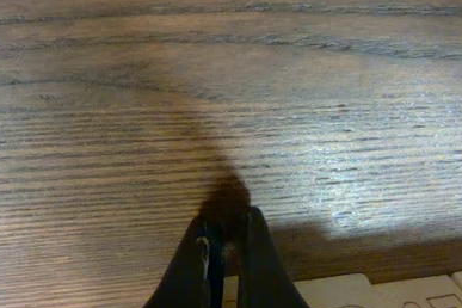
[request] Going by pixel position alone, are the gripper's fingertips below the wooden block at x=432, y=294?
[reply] No.
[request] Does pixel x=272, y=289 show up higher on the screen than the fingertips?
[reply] No.
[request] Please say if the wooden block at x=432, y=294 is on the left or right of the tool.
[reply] Right, judging by the image.
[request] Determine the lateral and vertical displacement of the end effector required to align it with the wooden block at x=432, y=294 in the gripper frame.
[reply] You'd move 0.066 metres to the right and 0.031 metres down.
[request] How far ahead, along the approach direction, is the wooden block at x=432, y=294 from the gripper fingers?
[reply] 0.007 metres or so.
